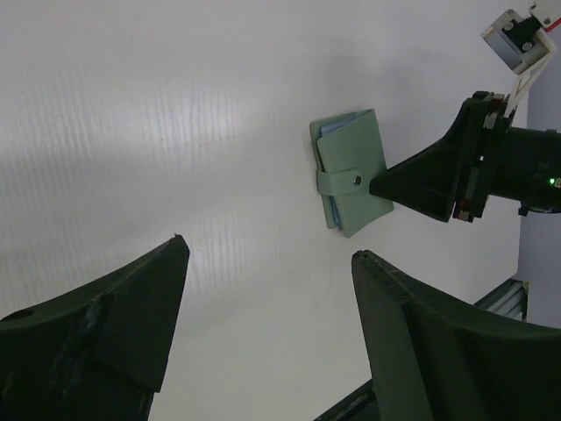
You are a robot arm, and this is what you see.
What is the depth value of pixel (103, 284)?
Around 102 millimetres.
What is the depth value of pixel (356, 404)?
Around 401 millimetres.
What is the depth value of pixel (300, 60)?
Around 292 millimetres.
What is the depth value of pixel (423, 280)?
Around 464 millimetres.
